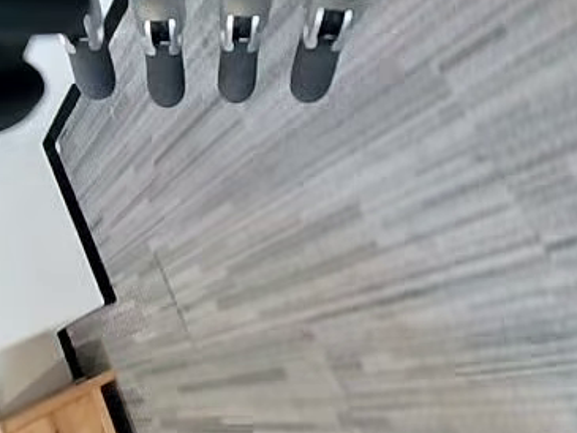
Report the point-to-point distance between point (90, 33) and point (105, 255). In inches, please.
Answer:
49.3 in
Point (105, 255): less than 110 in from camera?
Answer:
yes
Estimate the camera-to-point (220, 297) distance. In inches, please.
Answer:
40.1 in
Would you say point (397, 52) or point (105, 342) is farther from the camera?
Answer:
point (105, 342)
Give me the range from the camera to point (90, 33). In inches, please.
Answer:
5.1 in
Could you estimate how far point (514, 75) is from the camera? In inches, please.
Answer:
24.0 in
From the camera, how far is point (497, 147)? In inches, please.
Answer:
25.3 in
